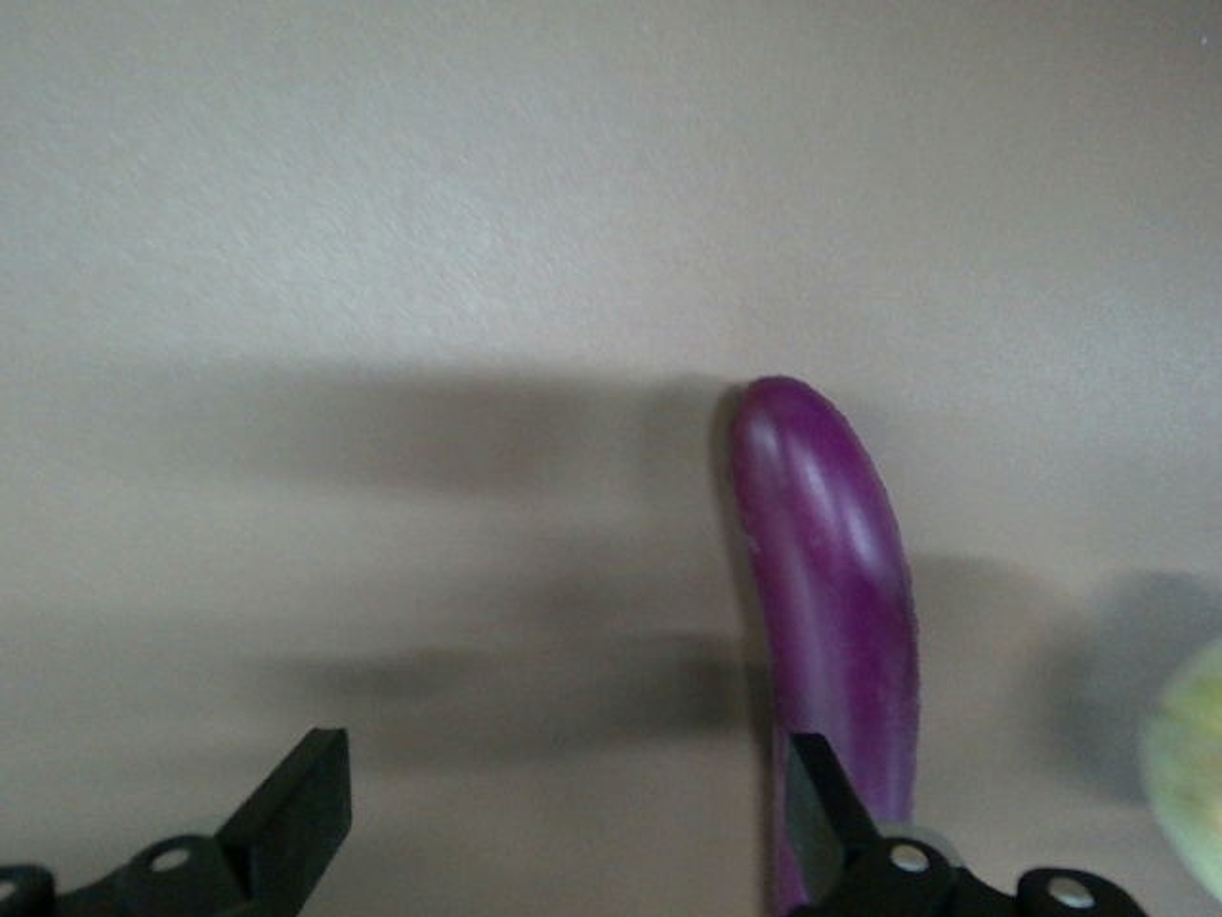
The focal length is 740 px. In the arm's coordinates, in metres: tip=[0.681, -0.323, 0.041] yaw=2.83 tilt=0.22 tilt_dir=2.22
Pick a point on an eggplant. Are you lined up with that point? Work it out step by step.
Eggplant: at (831, 595)
Going straight down, the gripper lands at: (549, 651)
Error right in the image ≈ 0.066 m
Error up in the image ≈ 0.026 m
Image right, in the arm's axes = (cos(yaw), sin(yaw)) = (cos(2.83), sin(2.83)) = (-0.952, 0.307)
Image up, in the arm's axes = (-sin(yaw), cos(yaw)) = (-0.307, -0.952)
Move = error right · image right + error up · image up = 0.066 · (-0.952, 0.307) + 0.026 · (-0.307, -0.952) = (-0.071, -0.004) m
Goal = tip + move = (0.681, -0.323) + (-0.071, -0.004) = (0.610, -0.327) m
Distance to move = √((-0.071)² + (-0.004)²) = 0.071 m
Lined up (within 0.02 m)? 0.071 ≥ 0.02, so no
